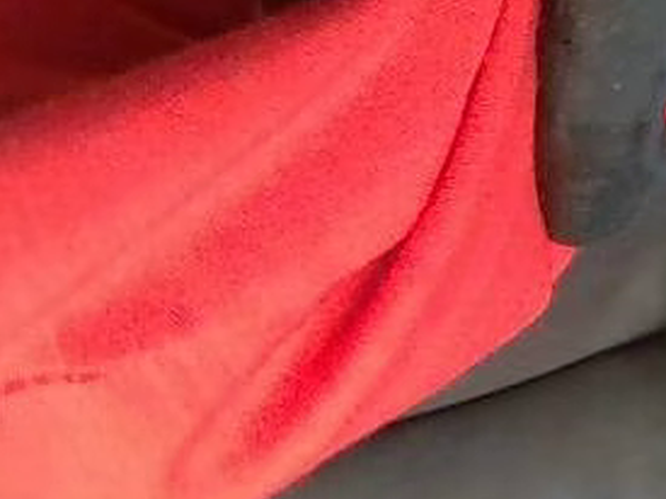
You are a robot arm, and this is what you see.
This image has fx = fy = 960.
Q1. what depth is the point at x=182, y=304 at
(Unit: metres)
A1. 0.066 metres

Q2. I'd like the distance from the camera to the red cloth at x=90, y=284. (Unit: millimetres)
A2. 64 millimetres

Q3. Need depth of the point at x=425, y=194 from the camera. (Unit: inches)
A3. 2.7 inches

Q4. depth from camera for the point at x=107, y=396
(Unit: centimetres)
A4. 7.0 centimetres

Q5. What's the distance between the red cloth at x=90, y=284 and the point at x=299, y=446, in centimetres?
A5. 2.9 centimetres

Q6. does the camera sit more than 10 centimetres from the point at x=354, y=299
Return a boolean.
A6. False

